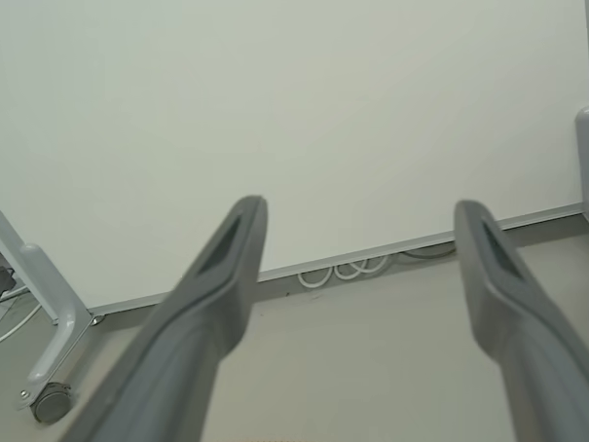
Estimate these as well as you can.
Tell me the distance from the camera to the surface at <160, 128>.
75.5 cm
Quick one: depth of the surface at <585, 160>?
66.9 cm
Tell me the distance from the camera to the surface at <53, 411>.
88.2 cm
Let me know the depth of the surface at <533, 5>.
56.4 cm
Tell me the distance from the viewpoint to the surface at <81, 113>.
76.1 cm
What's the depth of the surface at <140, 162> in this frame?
79.3 cm
